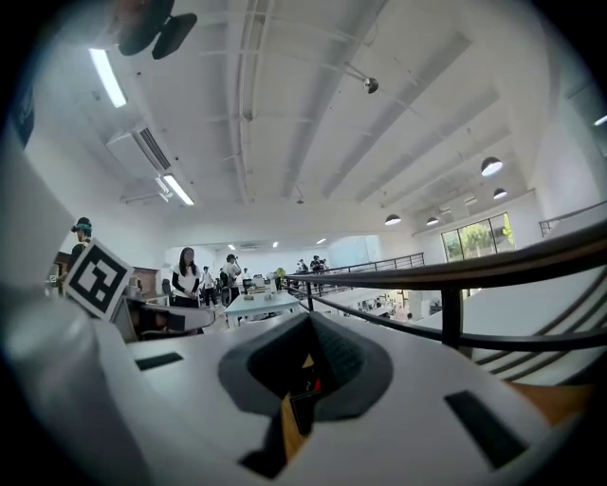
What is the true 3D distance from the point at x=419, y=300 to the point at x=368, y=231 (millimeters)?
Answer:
3386
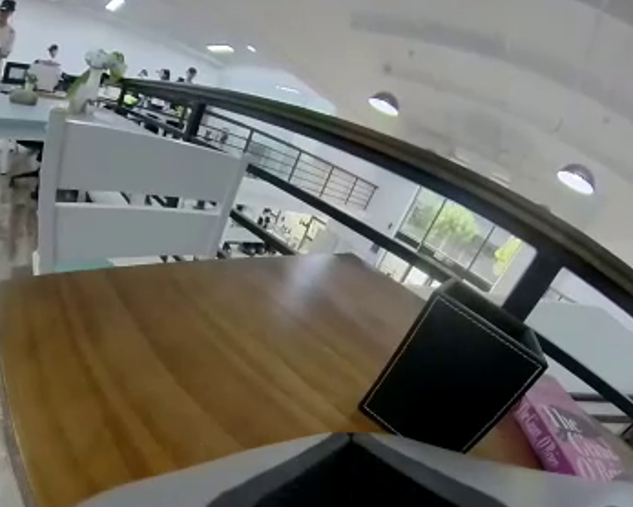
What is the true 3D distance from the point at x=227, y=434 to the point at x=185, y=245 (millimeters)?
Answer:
482
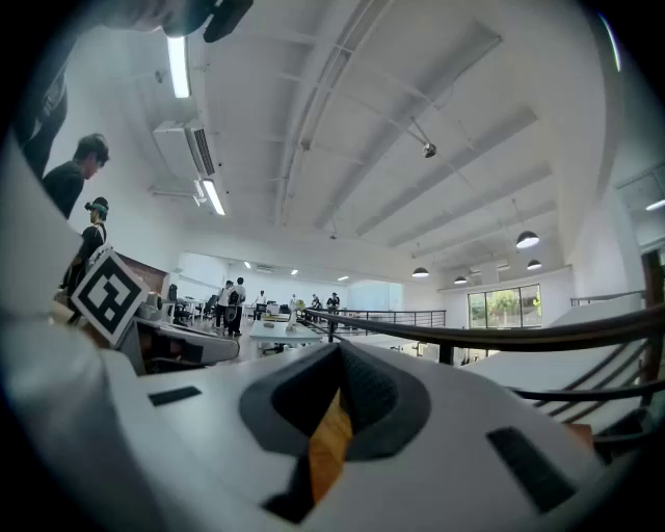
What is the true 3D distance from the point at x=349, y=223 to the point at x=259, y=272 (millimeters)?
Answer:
3251
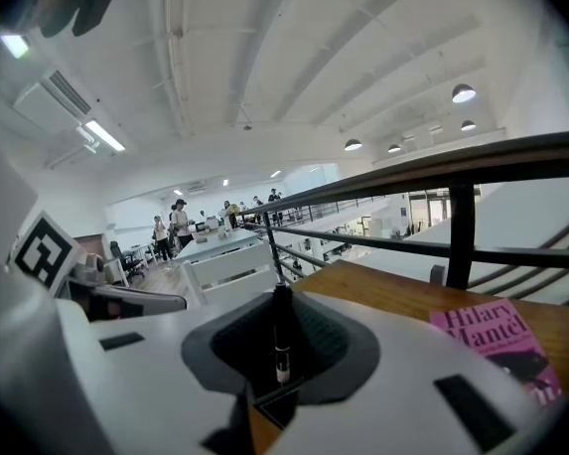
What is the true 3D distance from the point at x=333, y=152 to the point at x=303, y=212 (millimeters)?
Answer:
2229
